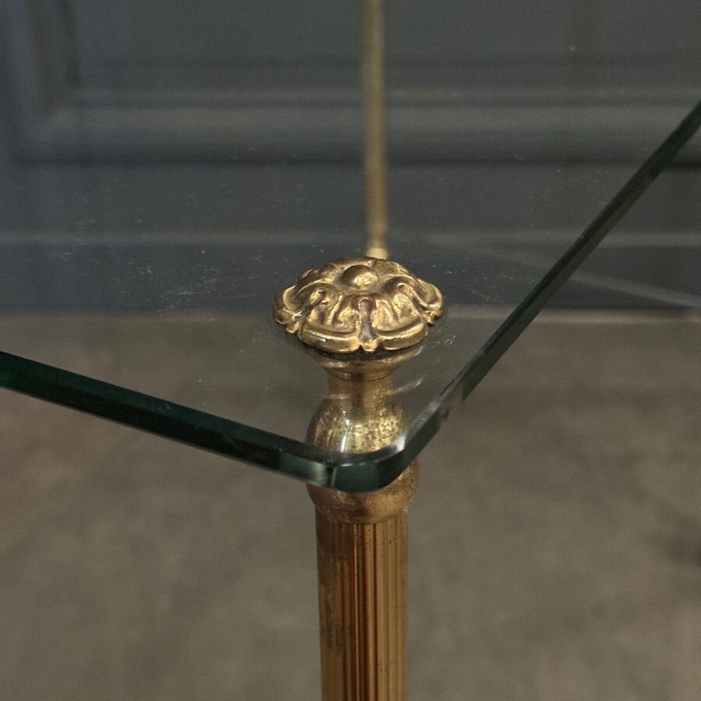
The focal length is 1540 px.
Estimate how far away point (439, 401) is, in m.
0.344
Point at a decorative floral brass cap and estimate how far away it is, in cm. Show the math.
Location: (358, 306)
Edge pixels: (273, 308), (441, 305)
Size in the image = √((441 − 273)² + (308 − 305)²) = 168 px
Physical size ≈ 4.2 cm
Depth = focal length × physical size / size in the image = 1540 × 4.2 / 168 = 38.5 cm
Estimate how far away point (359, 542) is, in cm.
40.4
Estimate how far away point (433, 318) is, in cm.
39.0
